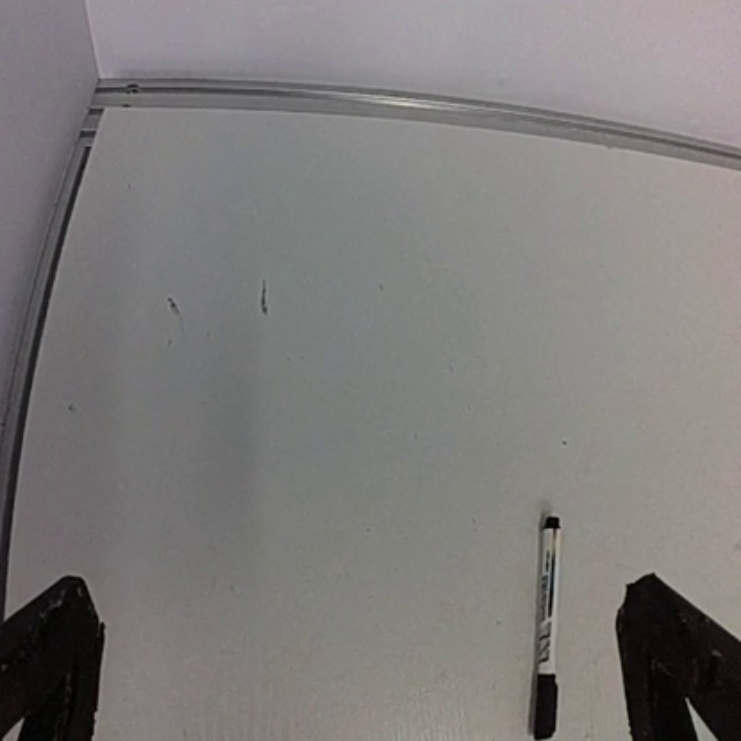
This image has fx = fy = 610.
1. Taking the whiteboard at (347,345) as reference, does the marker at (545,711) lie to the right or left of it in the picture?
right
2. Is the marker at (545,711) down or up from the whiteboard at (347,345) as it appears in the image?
down
